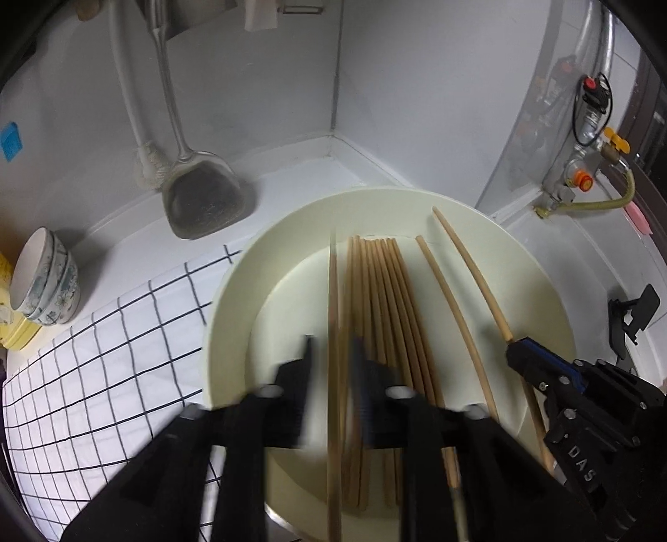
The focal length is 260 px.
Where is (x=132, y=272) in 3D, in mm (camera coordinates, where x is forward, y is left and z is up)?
(249, 252, 7)

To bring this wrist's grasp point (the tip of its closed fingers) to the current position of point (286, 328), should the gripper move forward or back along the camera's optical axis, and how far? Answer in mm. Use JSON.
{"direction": "forward", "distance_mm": 71}

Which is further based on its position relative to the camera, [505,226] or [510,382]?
[505,226]

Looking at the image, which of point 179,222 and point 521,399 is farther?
point 179,222

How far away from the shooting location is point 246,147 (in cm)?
31.3

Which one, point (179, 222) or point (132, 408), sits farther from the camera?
point (179, 222)

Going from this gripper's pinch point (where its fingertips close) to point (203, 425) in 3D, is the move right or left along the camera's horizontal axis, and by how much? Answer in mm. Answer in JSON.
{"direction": "left", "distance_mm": 40}

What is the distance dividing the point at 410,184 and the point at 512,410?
0.903ft

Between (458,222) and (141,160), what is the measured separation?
1.205 feet

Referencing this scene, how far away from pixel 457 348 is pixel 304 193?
0.27m

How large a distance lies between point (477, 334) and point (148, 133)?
417 millimetres

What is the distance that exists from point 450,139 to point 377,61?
13.9 centimetres

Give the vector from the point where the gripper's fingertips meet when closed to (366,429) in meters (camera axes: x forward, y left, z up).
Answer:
(-0.063, -0.010, -0.011)

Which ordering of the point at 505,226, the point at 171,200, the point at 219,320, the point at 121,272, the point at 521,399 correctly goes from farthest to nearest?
the point at 505,226 > the point at 121,272 > the point at 171,200 > the point at 521,399 > the point at 219,320

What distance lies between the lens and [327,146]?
37.4 centimetres

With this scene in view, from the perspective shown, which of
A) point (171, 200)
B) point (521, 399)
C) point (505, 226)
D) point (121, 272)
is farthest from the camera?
point (505, 226)

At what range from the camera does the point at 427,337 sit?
0.661 feet

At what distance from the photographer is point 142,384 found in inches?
7.06

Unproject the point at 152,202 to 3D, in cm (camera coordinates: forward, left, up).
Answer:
(27.5, 24.7, 10.4)

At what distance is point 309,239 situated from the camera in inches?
8.86

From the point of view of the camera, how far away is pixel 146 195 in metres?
0.27

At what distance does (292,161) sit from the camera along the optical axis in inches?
14.26

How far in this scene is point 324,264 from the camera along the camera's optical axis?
237 millimetres

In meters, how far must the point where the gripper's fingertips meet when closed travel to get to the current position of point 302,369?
0.04

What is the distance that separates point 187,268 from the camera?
231 mm

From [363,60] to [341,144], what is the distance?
14.2 cm

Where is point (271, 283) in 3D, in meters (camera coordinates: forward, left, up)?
(0.213, 0.052, -0.004)
